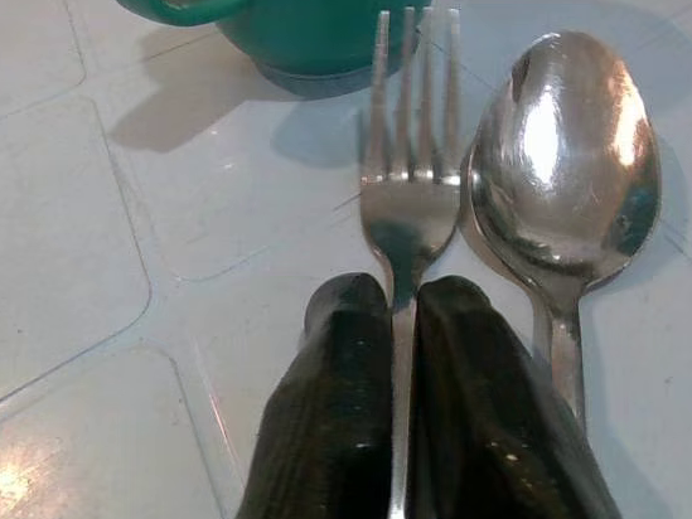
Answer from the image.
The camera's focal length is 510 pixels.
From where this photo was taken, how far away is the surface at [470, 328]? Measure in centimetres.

8.2 cm.

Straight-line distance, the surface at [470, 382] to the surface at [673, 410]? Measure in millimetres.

45 mm.

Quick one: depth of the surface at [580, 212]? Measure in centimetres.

10.7 cm.

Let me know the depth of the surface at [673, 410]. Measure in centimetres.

8.8 cm.

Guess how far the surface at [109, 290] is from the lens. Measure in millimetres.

113 mm.

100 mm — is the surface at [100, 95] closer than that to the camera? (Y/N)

N.

